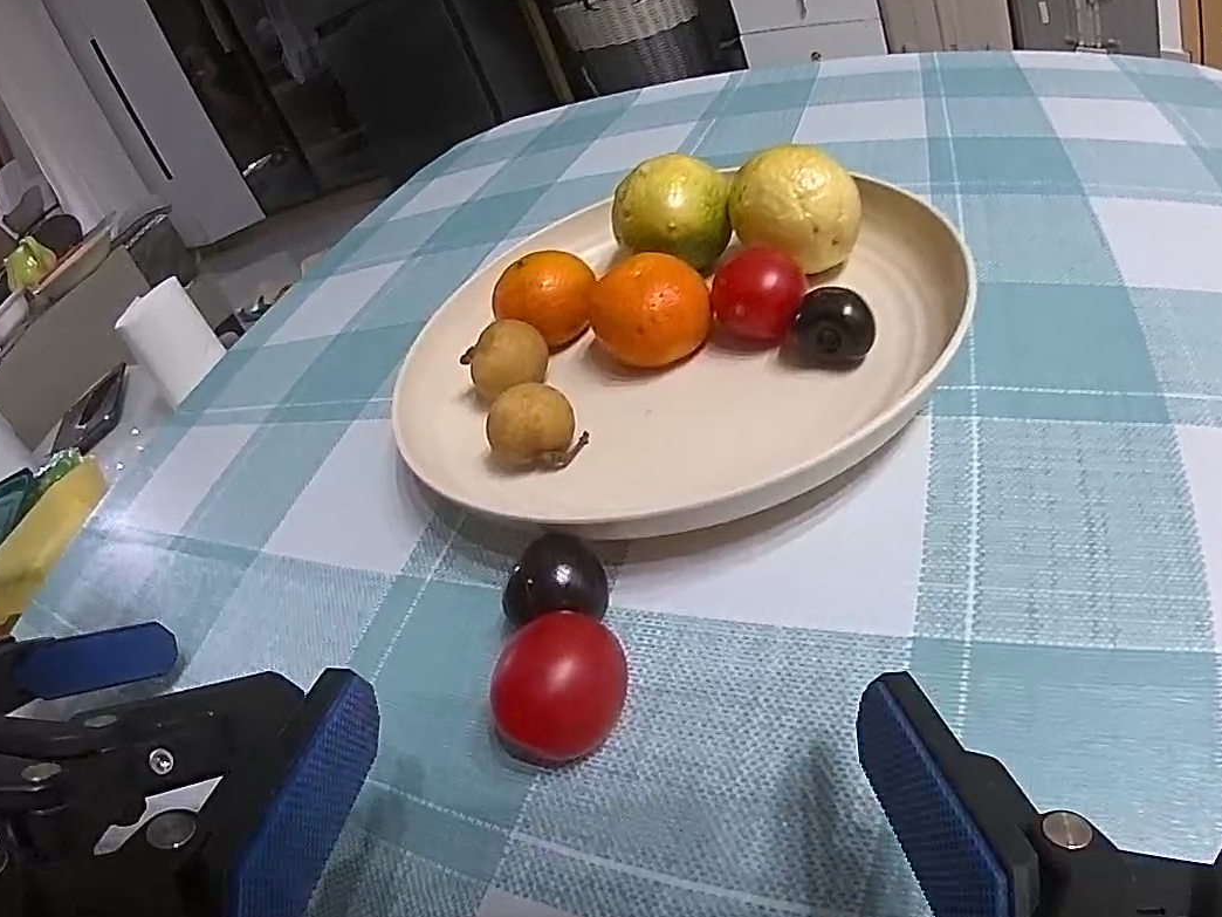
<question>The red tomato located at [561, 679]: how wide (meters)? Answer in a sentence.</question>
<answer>A grasp on the red tomato located at [561, 679] requires a jaw opening of about 0.027 meters.</answer>
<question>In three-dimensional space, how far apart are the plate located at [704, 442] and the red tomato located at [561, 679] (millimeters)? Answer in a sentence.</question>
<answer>Taking depth into account, the plate located at [704, 442] and the red tomato located at [561, 679] are 93 millimeters apart.</answer>
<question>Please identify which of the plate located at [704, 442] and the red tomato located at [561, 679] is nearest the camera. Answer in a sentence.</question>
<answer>In this photo, of the plate located at [704, 442] and the red tomato located at [561, 679], the one closer to the camera is the red tomato.</answer>
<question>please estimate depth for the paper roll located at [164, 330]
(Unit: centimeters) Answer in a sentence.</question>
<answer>The camera sees the paper roll located at [164, 330] at a depth of 52.7 centimeters.</answer>
